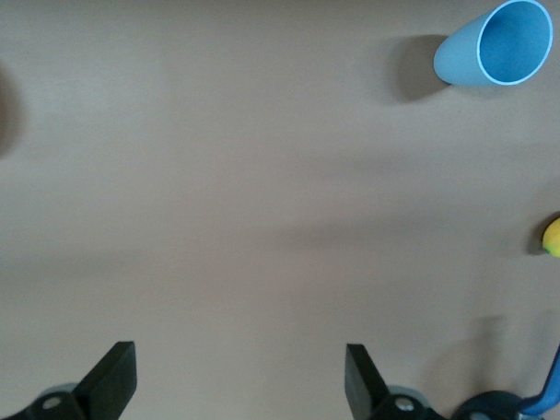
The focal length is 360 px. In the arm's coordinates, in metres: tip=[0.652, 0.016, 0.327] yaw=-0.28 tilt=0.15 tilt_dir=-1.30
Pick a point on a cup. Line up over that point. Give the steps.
Cup: pixel (501, 48)
Spot straight below the gripper: (237, 208)
Error right in the picture ≈ 0.305 m
Error up in the picture ≈ 0.191 m
Picture right, in the arm's axes = (cos(yaw), sin(yaw)) = (cos(-0.28), sin(-0.28)) = (0.961, -0.276)
Picture up, in the arm's axes = (-sin(yaw), cos(yaw)) = (0.276, 0.961)
Move = error right × picture right + error up × picture up = 0.305 × (0.961, -0.276) + 0.191 × (0.276, 0.961) = (0.346, 0.099) m
New position = tip + move = (0.652, 0.016) + (0.346, 0.099) = (0.998, 0.115) m
Length of the move = √(0.346² + 0.099²) = 0.360 m
Already lined up (within 0.02 m)? 0.360 ≥ 0.02, so no
